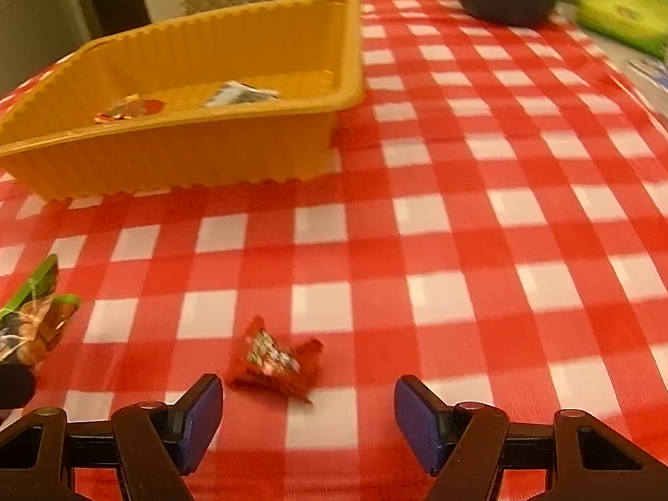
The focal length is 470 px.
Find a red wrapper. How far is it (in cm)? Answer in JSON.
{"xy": [265, 365], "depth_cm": 17.9}
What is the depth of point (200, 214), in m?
0.271
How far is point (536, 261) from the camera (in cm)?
21.1
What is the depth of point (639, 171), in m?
0.241
